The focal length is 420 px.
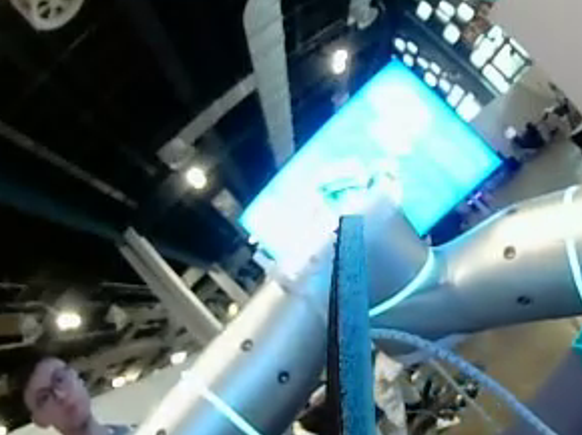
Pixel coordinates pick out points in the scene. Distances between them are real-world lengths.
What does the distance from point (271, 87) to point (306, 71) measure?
0.800m

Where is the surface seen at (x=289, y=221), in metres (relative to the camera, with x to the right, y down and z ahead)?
(-0.005, 0.017, 1.912)

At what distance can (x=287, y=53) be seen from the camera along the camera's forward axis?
6.751 metres

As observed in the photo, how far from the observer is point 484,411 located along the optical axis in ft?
7.642

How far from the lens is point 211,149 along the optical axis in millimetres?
7160

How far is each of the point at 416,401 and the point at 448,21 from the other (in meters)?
6.433

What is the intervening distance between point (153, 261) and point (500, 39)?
265.93 inches

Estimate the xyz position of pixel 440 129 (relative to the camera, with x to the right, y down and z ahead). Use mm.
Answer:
(600, -389, 1669)

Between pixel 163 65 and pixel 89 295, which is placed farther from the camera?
pixel 89 295

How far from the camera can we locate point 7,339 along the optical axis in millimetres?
5495

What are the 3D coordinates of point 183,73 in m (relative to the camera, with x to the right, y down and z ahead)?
(-1.596, -2.146, 5.810)

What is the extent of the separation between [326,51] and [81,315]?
618.9 centimetres

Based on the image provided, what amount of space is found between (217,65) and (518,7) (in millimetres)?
4496

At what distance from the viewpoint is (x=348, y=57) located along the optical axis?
24.685ft

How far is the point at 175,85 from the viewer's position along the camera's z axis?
19.333 feet

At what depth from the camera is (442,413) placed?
2728 mm

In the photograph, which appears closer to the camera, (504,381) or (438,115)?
(438,115)

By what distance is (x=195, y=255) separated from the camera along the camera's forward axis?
24.849 ft

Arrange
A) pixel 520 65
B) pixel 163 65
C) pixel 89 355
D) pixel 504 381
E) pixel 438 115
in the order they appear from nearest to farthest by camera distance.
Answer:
pixel 438 115 < pixel 504 381 < pixel 163 65 < pixel 520 65 < pixel 89 355

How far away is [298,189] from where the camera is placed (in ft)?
6.197

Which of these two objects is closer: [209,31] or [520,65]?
[209,31]

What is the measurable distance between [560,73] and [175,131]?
594.4 centimetres

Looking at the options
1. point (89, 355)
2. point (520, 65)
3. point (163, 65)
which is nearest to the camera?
point (163, 65)
